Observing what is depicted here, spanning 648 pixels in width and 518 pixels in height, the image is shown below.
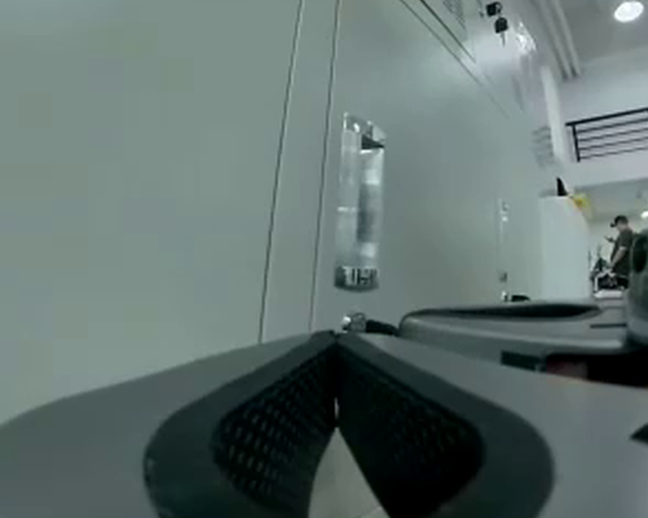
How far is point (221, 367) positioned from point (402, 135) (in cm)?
20.9

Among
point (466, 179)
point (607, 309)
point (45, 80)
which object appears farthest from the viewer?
point (466, 179)

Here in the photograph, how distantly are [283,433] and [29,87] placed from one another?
0.136 metres

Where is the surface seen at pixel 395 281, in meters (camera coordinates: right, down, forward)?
(0.049, 0.016, 0.234)

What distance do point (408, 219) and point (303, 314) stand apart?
0.380 ft

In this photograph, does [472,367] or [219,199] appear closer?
[472,367]

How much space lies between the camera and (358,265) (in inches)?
8.03

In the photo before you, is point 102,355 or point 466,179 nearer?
point 102,355

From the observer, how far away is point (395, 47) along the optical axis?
0.231 metres

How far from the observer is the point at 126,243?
4.53 inches

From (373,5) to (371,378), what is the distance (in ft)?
0.850

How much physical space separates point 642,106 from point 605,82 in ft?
2.609

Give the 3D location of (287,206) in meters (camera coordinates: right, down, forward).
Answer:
(-0.018, -0.026, 0.166)

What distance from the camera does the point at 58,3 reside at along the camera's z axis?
0.081 m

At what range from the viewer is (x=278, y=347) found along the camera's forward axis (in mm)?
113

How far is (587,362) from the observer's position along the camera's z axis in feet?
0.313

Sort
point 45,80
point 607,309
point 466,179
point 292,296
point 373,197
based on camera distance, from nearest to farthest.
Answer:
point 45,80, point 607,309, point 292,296, point 373,197, point 466,179

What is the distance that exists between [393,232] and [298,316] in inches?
3.74

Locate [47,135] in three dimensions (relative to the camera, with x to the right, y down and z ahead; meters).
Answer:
(-0.096, -0.036, 0.091)

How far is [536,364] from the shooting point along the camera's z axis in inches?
4.20

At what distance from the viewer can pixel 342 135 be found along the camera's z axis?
0.191 metres

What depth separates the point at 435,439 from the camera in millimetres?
74

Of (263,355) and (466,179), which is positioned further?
(466,179)
